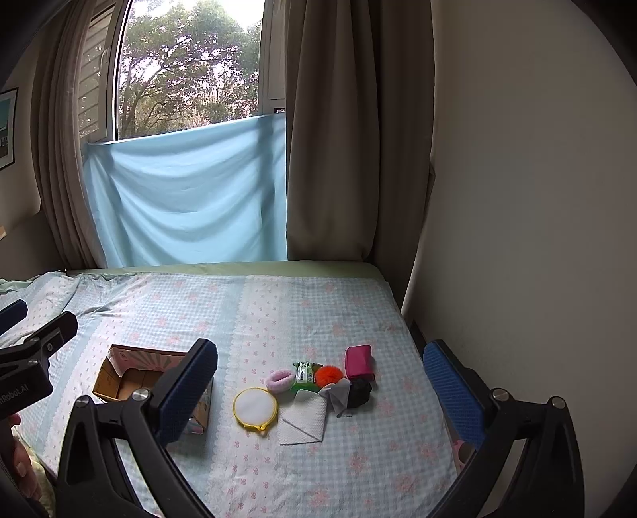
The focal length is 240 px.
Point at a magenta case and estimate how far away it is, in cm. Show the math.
Pixel: (357, 355)
Edge pixels: (344, 364), (371, 362)
Size in the image = √((371 - 344)² + (364 - 362)²) = 27 px
Physical size ≈ 6.9 cm
Depth = focal length · physical size / size in the image = 240 · 6.9 / 27 = 61.3 cm
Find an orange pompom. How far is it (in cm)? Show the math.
Pixel: (328, 375)
Edge pixels: (314, 380), (340, 370)
Size in the image = √((340 - 314)² + (380 - 370)²) = 28 px
Physical size ≈ 6.6 cm
Depth = focal length · physical size / size in the image = 240 · 6.6 / 28 = 56.6 cm
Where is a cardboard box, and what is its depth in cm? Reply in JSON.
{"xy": [127, 369], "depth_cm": 52.1}
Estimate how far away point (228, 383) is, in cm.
56.3
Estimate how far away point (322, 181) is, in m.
0.876
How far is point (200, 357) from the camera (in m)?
0.095
